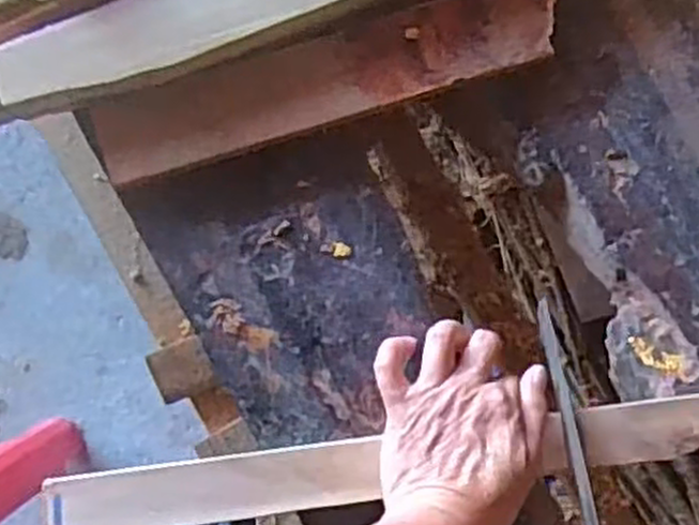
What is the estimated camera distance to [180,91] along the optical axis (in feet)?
1.698

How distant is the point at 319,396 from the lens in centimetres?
51.9

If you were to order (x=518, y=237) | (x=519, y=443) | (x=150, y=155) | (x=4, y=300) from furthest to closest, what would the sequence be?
1. (x=4, y=300)
2. (x=518, y=237)
3. (x=150, y=155)
4. (x=519, y=443)

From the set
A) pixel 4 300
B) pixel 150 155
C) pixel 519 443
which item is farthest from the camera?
pixel 4 300

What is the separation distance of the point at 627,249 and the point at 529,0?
6.81 inches

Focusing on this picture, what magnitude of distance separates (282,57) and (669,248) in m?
0.276

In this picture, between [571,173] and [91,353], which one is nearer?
[571,173]

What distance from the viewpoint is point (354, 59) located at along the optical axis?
52.5 centimetres

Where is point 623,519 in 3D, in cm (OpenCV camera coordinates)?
(24.1, 22.6, 73.2)

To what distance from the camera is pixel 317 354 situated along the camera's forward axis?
0.523 m

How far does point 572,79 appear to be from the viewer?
54.9 centimetres

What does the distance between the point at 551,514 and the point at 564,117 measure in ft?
0.834

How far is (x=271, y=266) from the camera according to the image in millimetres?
526

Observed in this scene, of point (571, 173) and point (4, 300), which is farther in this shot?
point (4, 300)

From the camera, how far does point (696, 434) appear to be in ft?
1.654

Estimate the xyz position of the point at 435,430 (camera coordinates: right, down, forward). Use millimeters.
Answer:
(48, 94, 476)

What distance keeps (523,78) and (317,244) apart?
0.588 ft

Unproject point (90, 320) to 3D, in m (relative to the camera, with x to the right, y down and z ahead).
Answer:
(-0.352, 0.079, 1.190)

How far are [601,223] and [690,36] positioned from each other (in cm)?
14.5

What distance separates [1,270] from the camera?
1.182m

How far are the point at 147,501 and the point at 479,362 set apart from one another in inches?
8.16

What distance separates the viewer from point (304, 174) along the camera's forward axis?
1.745 feet

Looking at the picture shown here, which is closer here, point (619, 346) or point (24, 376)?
point (619, 346)
